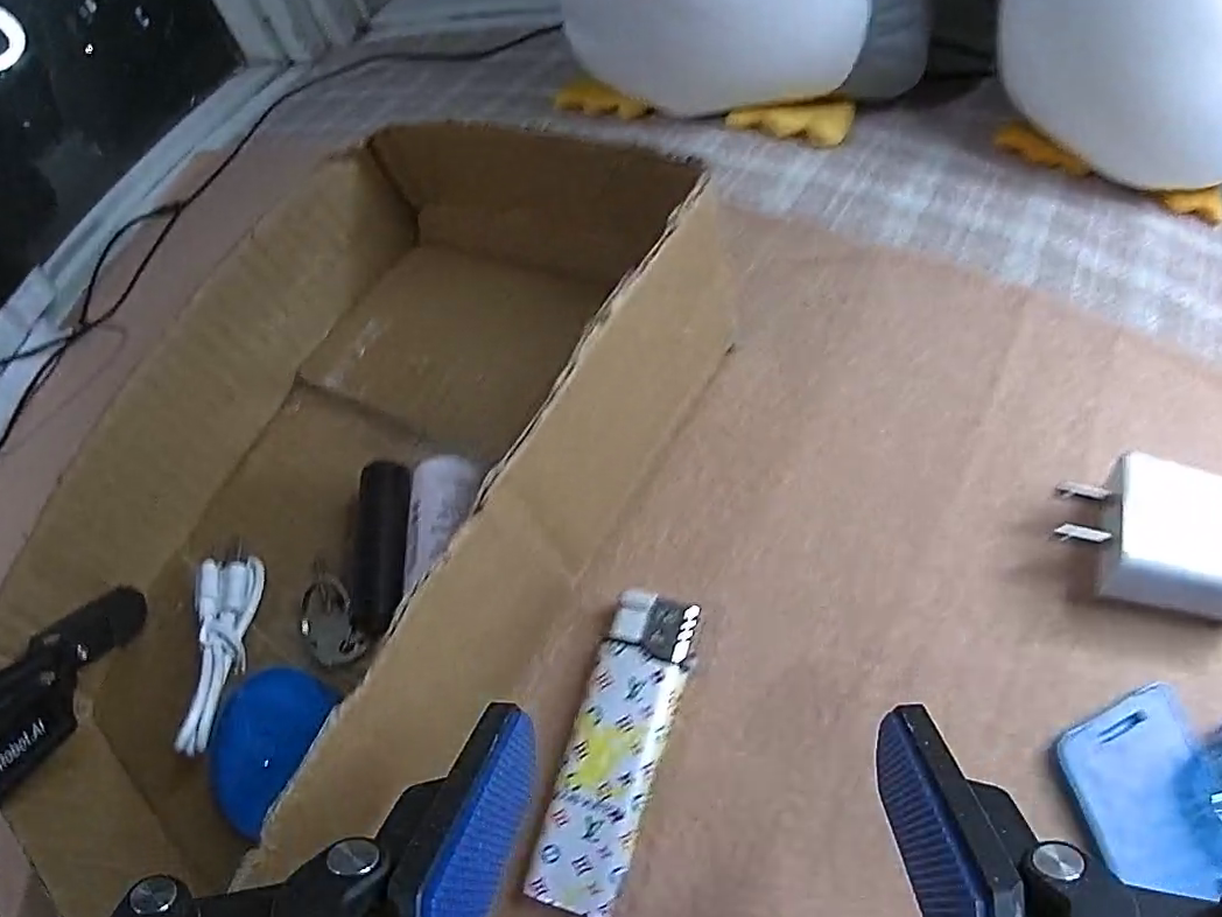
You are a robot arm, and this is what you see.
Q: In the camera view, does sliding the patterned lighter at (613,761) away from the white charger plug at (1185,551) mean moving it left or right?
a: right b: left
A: b
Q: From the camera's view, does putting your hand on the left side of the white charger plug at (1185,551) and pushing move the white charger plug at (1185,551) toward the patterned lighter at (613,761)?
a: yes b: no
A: b
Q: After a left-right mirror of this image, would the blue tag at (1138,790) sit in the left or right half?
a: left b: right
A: a
